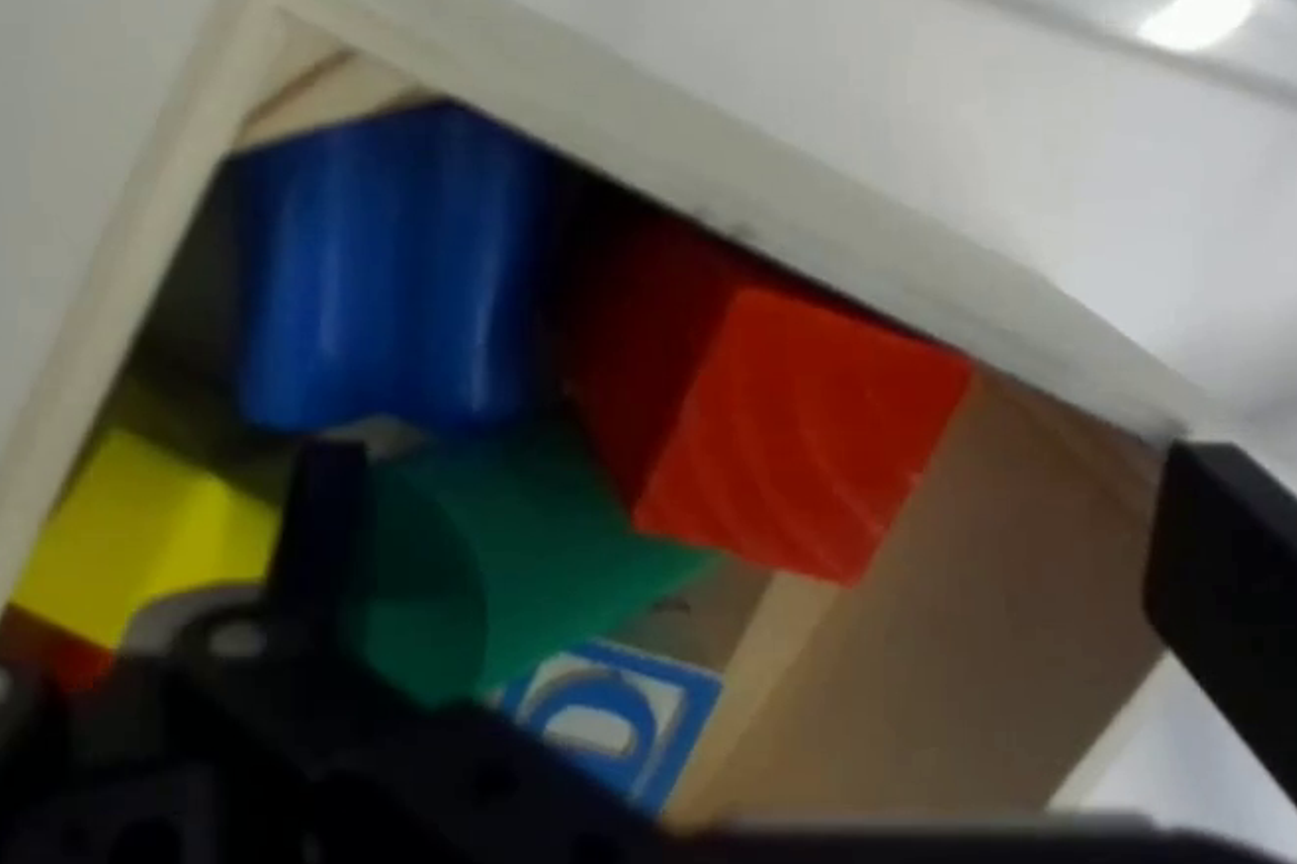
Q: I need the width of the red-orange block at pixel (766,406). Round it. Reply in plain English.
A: Measured across, the red-orange block at pixel (766,406) comes to 3 cm.
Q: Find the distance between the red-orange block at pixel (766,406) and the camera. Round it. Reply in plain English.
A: From the lens, the red-orange block at pixel (766,406) is about 13 cm away.
